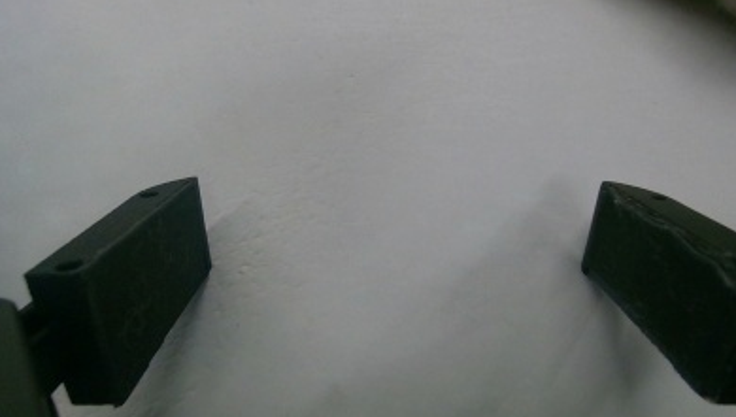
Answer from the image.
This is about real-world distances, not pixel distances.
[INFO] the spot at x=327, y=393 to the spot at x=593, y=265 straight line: 66 mm
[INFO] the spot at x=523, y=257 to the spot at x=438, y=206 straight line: 25 mm
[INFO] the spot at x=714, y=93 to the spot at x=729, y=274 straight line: 97 mm
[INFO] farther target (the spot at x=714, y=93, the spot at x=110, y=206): the spot at x=714, y=93
